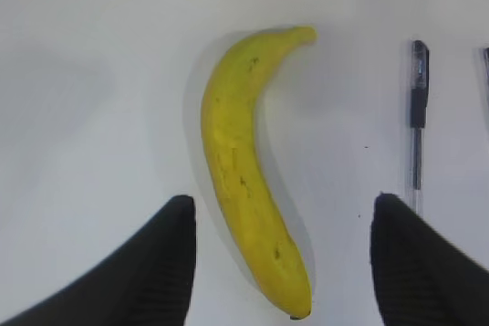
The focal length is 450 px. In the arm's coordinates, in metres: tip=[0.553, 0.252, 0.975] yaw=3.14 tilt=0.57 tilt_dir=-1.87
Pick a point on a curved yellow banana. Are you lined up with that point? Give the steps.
Curved yellow banana: at (249, 169)
Where the gripper would land: (232, 204)
Error right in the picture ≈ 0.010 m
Error up in the picture ≈ 0.022 m
Picture right, in the arm's axes = (cos(yaw), sin(yaw)) = (cos(3.14), sin(3.14)) = (-1.000, 0.002)
Picture up, in the arm's axes = (-sin(yaw), cos(yaw)) = (-0.002, -1.000)
Move = error right × picture right + error up × picture up = 0.010 × (-1.000, 0.002) + 0.022 × (-0.002, -1.000) = (-0.010, -0.022) m
New position = tip + move = (0.553, 0.252) + (-0.010, -0.022) = (0.543, 0.230) m
Length of the move = √((-0.010)² + (-0.022)²) = 0.024 m
Lined up (within 0.02 m)? 0.024 ≥ 0.02, so no
